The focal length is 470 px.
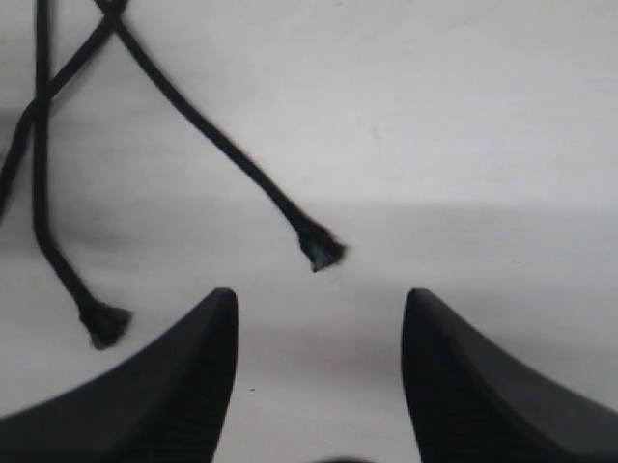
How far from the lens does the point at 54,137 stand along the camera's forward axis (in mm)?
280

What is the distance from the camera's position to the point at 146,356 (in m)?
0.082

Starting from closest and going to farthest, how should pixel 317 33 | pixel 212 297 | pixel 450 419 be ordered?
pixel 450 419 → pixel 212 297 → pixel 317 33

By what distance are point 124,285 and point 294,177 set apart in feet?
0.387

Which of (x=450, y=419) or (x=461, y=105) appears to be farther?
(x=461, y=105)

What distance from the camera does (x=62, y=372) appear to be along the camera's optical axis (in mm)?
285

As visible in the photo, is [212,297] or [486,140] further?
[486,140]

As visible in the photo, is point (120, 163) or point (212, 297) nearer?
point (212, 297)

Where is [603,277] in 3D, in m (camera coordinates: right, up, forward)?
(0.127, -0.028, 0.207)

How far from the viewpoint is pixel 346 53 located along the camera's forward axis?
0.233 meters

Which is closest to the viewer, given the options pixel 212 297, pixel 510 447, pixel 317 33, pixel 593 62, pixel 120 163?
pixel 510 447

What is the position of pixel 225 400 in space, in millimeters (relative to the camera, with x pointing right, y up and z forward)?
(-19, -43, 108)

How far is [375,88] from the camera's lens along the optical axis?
230 mm

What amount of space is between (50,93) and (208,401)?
0.247m

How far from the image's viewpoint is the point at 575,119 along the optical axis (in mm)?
208

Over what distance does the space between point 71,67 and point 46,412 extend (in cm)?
25.8

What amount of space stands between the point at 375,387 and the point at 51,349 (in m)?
0.193

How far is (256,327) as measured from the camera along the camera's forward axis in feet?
0.821

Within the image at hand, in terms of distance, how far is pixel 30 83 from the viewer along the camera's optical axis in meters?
0.282

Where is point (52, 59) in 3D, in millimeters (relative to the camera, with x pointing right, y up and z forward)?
(-147, 88, 277)

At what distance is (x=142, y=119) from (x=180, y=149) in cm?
2.9

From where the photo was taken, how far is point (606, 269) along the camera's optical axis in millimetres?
206

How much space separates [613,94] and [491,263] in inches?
3.47
